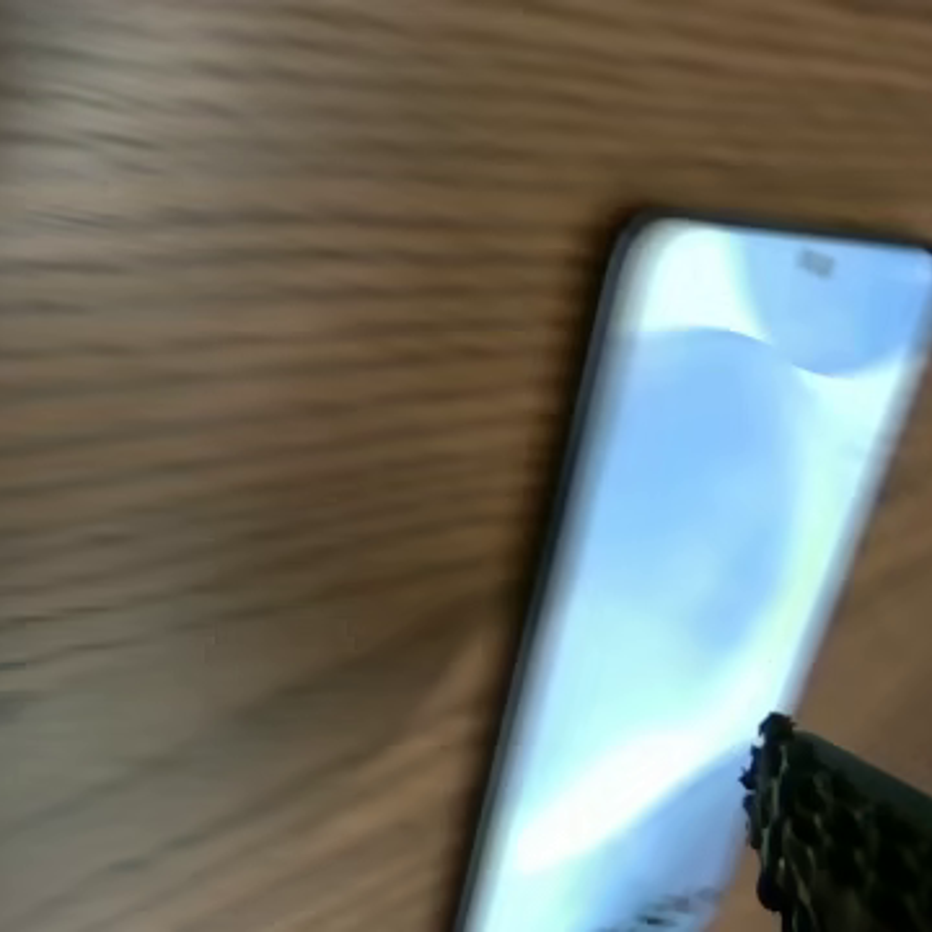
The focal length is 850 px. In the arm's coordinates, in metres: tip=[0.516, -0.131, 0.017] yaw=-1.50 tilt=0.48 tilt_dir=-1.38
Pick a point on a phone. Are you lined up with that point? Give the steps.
Phone: pixel (767, 322)
Where the gripper would land: (272, 653)
Offset right in the image ≈ 0.077 m
Offset up in the image ≈ 0.040 m
Image right, in the arm's axes = (cos(yaw), sin(yaw)) = (cos(-1.50), sin(-1.50)) = (0.071, -0.997)
Image up, in the arm's axes = (-sin(yaw), cos(yaw)) = (0.997, 0.071)
Move = offset right · image right + offset up · image up = 0.077 · (0.071, -0.997) + 0.040 · (0.997, 0.071) = (0.045, -0.074) m
Goal = tip + move = (0.516, -0.131) + (0.045, -0.074) = (0.561, -0.205) m
Distance to move = √(0.045² + (-0.074)²) = 0.087 m
Lined up (within 0.02 m)? 0.087 ≥ 0.02, so no
